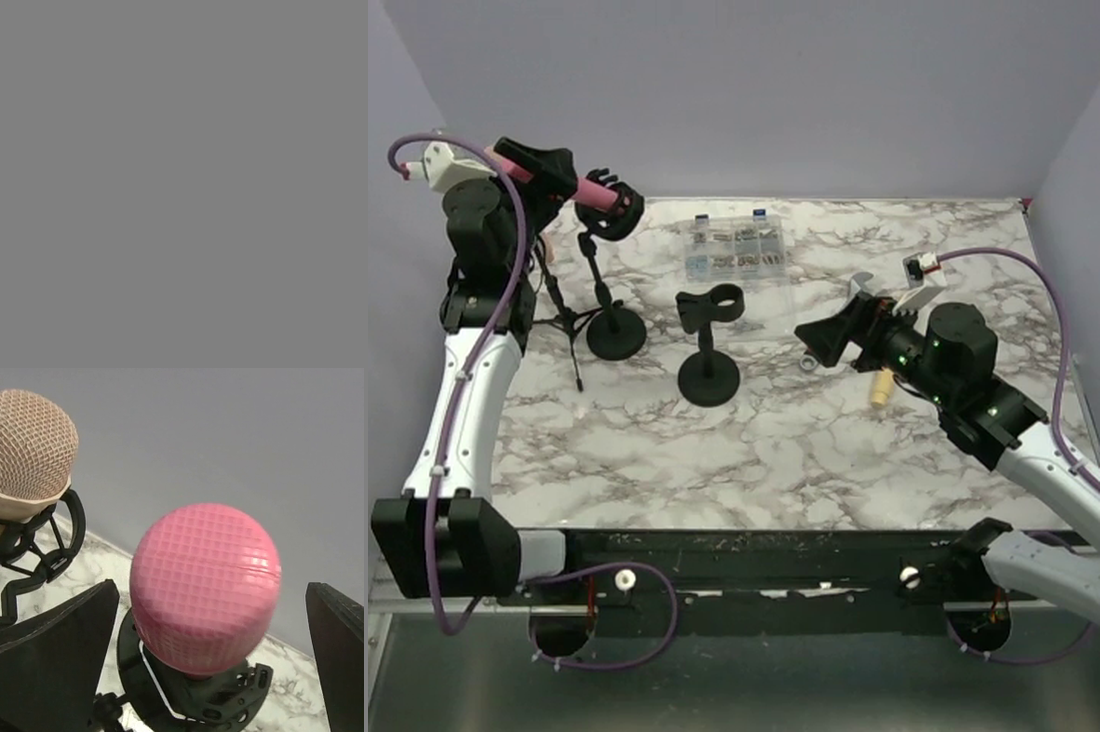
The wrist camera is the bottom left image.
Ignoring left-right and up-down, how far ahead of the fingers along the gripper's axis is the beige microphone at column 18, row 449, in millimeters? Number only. 45
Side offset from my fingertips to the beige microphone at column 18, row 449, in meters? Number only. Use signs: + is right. -0.081
